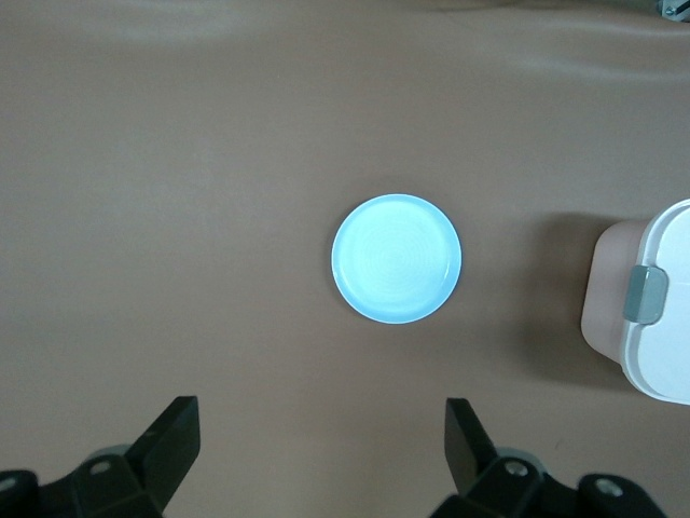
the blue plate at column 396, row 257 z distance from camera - 24.1 inches
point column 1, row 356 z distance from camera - 24.4 inches
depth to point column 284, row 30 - 23.3 inches
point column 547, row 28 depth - 23.5 inches
